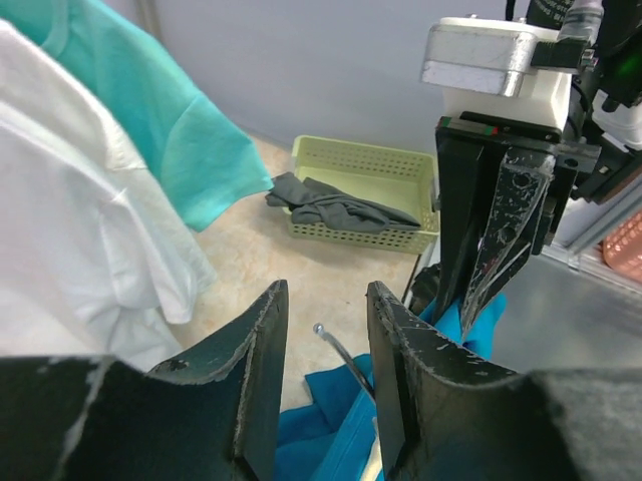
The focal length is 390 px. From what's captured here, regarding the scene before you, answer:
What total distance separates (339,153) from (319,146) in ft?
0.149

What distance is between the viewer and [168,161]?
408 millimetres

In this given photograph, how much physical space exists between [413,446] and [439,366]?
0.015 meters

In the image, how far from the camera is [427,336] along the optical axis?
9.3 centimetres

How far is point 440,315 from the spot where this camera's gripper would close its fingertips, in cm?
11.7

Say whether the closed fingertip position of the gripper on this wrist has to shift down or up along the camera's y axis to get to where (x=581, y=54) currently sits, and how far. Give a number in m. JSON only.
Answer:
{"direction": "up", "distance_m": 0.087}

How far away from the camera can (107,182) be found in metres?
0.277

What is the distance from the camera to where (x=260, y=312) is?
0.361 ft

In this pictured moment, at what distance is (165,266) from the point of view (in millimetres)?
322

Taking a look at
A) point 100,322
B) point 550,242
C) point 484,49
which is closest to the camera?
point 484,49

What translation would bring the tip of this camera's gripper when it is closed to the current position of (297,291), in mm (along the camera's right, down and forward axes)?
(-52, 70, 552)

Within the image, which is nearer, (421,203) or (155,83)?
(155,83)

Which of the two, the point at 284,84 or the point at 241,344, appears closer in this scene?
the point at 241,344

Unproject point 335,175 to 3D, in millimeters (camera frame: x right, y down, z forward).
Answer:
(21, -143, 862)

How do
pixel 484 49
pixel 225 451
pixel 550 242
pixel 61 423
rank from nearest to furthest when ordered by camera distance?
pixel 61 423 < pixel 225 451 < pixel 484 49 < pixel 550 242

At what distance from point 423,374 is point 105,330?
0.429 metres

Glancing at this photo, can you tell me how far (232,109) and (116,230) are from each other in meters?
0.685

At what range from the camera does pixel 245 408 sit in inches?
2.93

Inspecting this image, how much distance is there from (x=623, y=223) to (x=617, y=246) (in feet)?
0.149

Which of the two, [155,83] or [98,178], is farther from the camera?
[155,83]

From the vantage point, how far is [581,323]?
73.4cm

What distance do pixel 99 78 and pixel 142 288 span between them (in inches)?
7.86

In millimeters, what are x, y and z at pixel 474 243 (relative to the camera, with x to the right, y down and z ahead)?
(86, 1, 227)

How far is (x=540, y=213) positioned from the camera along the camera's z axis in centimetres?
21.6

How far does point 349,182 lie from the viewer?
855 mm

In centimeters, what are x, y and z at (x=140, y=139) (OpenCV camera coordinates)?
(-19.6, -10.7, 41.2)

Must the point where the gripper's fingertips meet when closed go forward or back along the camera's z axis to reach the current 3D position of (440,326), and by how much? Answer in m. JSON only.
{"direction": "forward", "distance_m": 0.083}
